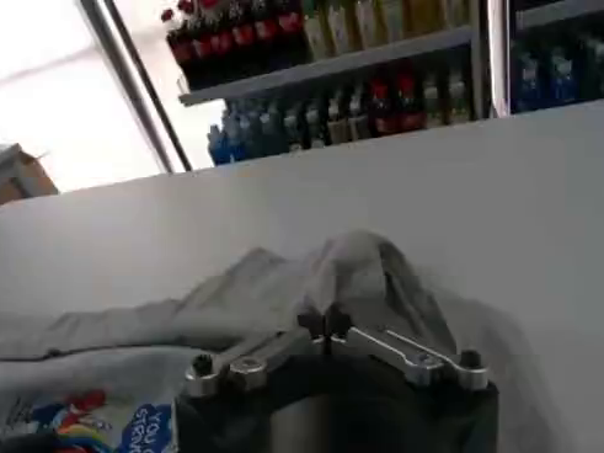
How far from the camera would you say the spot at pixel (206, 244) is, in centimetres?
~39.7 centimetres.
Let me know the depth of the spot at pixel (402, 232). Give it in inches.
~12.7 inches.
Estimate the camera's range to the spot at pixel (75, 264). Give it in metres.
~0.443 metres.
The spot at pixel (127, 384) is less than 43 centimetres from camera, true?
Yep.
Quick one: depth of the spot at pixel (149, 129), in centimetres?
~217.0 centimetres.
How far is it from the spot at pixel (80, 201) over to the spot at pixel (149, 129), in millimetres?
~1707 millimetres.
